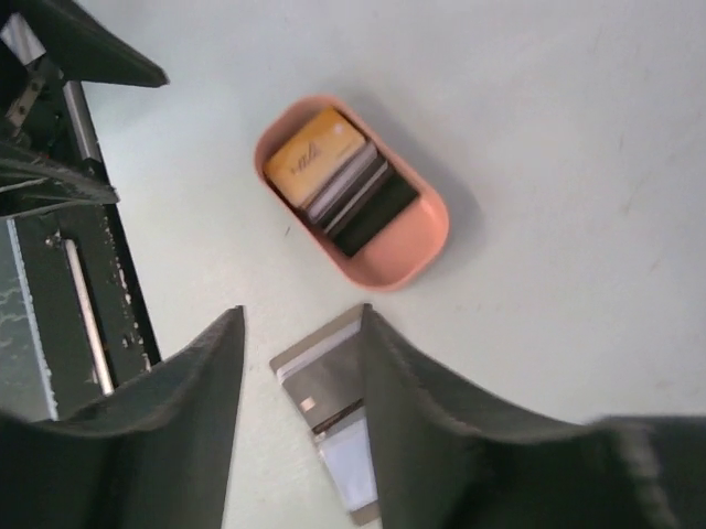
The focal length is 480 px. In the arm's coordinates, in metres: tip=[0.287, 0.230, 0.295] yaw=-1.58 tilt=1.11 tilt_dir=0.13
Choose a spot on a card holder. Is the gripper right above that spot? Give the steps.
Card holder: pixel (382, 267)
Where the gripper would land: (391, 346)
Offset right in the image ≈ -0.005 m
Offset up in the image ≈ 0.070 m
Image right, in the arm's axes = (cos(yaw), sin(yaw)) = (cos(-1.58), sin(-1.58)) = (-0.009, -1.000)
Image up, in the arm's axes = (-sin(yaw), cos(yaw)) = (1.000, -0.009)
Move = offset right · image right + offset up · image up = -0.005 · (-0.009, -1.000) + 0.070 · (1.000, -0.009) = (0.070, 0.004) m
Target = tip + move = (0.287, 0.230) + (0.070, 0.004) = (0.357, 0.234) m
Length of the move = √(0.070² + 0.004²) = 0.070 m
Lined up (within 0.02 m)? 0.070 ≥ 0.02, so no
